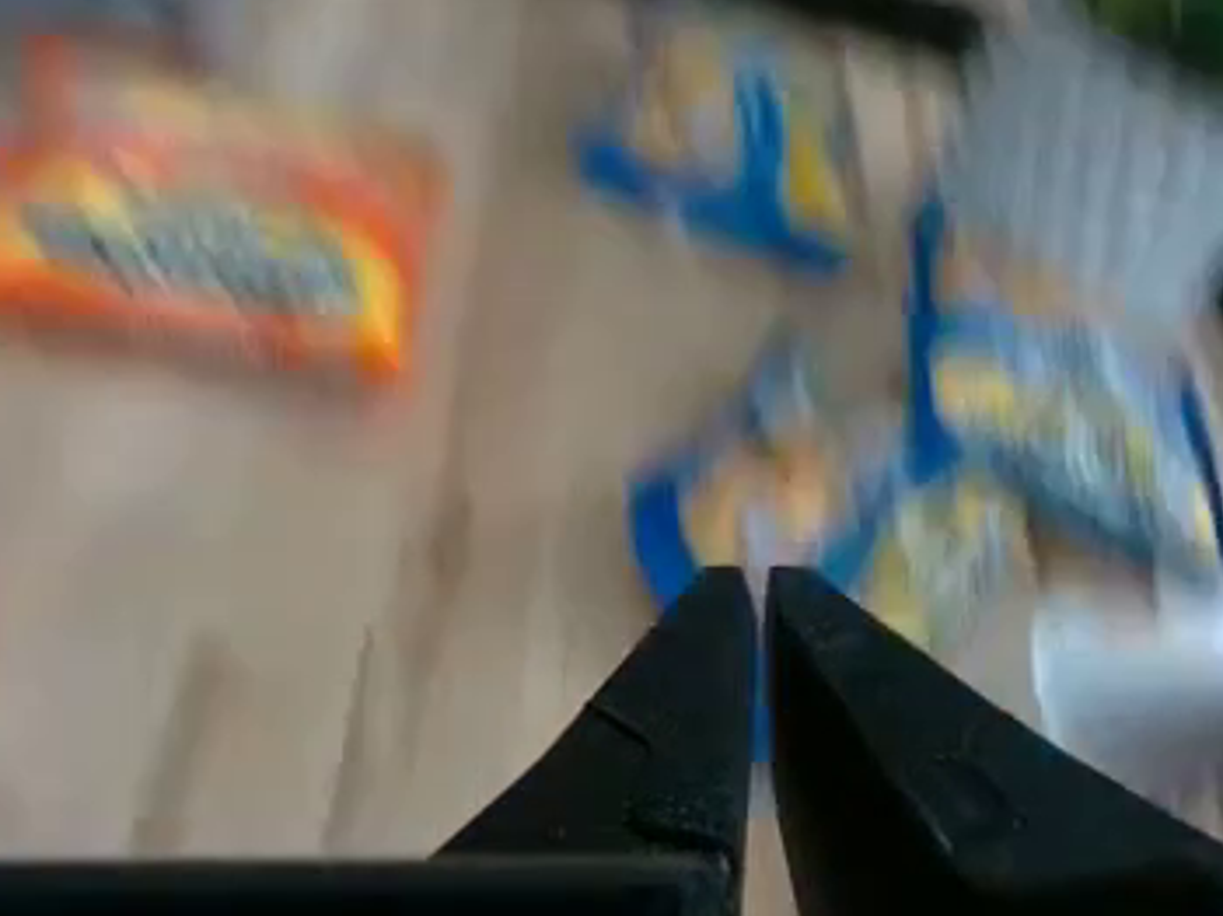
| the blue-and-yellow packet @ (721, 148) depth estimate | 45.4 centimetres |
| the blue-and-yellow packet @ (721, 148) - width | 10.1 centimetres |
